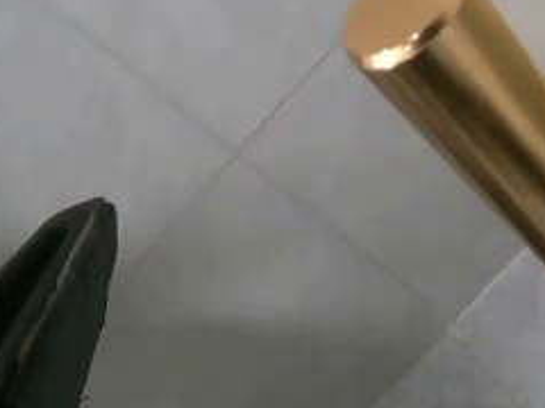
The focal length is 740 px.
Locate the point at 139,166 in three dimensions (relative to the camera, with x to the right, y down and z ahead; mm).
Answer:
(-112, -31, 649)

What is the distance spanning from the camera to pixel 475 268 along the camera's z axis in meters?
0.838

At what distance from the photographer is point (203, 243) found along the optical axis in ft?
2.343

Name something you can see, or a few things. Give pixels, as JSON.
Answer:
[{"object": "gold handle", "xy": [530, 171]}]

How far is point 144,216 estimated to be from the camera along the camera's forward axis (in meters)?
0.681

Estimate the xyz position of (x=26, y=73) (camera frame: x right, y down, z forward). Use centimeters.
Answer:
(-18.3, -9.7, 58.0)

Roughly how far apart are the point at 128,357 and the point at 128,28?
1.130 ft

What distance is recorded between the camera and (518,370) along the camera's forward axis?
0.789 m

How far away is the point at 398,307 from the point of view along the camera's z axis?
839 mm

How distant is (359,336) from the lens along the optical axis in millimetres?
849

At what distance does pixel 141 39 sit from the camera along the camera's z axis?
588mm

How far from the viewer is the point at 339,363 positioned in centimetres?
86.4
